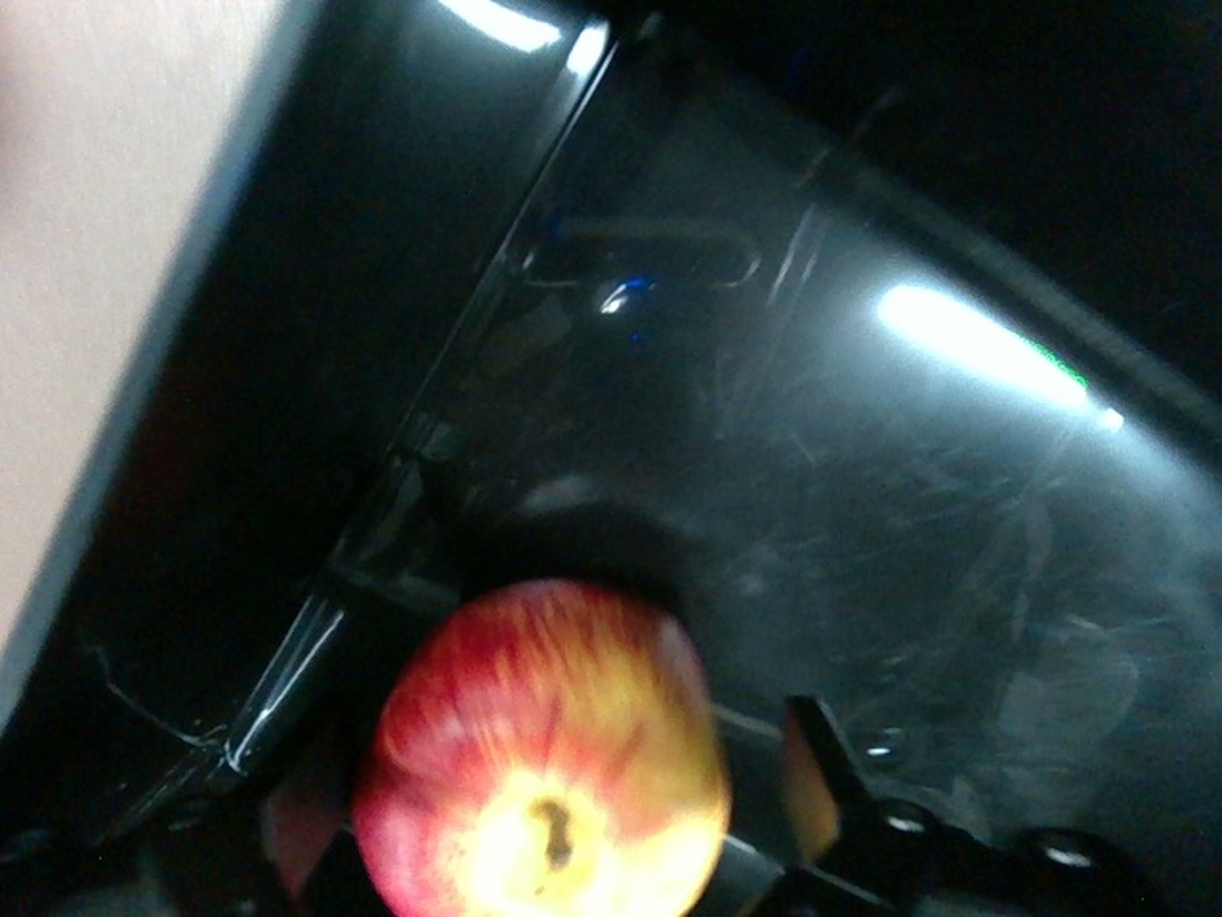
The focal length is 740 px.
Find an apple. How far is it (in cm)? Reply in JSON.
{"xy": [541, 778], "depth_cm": 12.4}
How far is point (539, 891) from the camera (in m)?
0.12
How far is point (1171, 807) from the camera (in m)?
0.19
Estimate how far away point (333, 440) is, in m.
0.16
